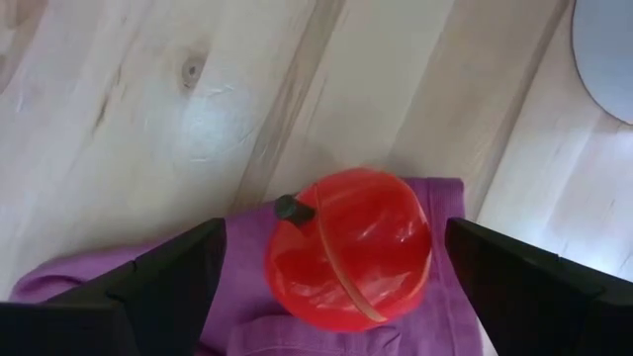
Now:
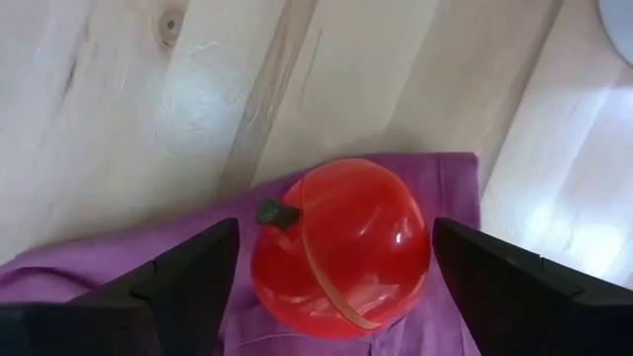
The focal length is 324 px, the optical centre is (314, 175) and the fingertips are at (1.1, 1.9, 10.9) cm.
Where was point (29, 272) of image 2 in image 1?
[50, 280]
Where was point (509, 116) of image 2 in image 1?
[499, 152]
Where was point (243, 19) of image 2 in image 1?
[256, 67]
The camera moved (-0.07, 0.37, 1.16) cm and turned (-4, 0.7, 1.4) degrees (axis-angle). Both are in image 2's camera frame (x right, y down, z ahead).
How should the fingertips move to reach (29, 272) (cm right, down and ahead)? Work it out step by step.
Same point in image 1: (50, 280)
Lens distortion: small
Without the rotation = (50, 280) rotated by (4, -0.7, -1.4) degrees = (51, 263)
Shift in x = 51 - 29 = 22 px
Pixels from centre = 51 - 314 = -263 px
Depth = (focal length * move right - pixels from centre * move ahead) / shift = (324 * (-0.07) - (-263) * 1.16) / 22 = (-22.68 - (-305.08)) / 22 = 282.4 / 22 = 12.8 cm
Right of the camera ≈ -11.4 cm
Down from the camera ≈ 3.9 cm
Offset = (right, down, depth) - fingertips = (-11.4, 3.9, 12.8) - (1.1, 1.9, 10.9) = (-12.5, 2.0, 1.9) cm
Between the fingers? no
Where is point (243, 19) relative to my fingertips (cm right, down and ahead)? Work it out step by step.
Same point in image 1: (256, 67)
Lens distortion: small
Without the rotation = (256, 67) rotated by (4, -0.7, -1.4) degrees = (247, 42)
Shift in y = 42 - 19 = 23 px
Pixels from centre = 42 - 175 = -133 px
Depth = (focal length * move down - pixels from centre * move ahead) / shift = (324 * 0.37 - (-133) * 1.16) / 23 = (119.88 - (-154.28)) / 23 = 274.16 / 23 = 11.9 cm
Right of the camera = (x - centre x) * depth / focal length = (243 - 314) * 11.9 / 324 = -2.6 cm
Down from the camera = (y - centre y) * depth / focal length = (19 - 175) * 11.9 / 324 = -5.7 cm
Offset = (right, down, depth) - fingertips = (-2.6, -5.7, 11.9) - (1.1, 1.9, 10.9) = (-3.7, -7.6, 1.0) cm
Between the fingers? no
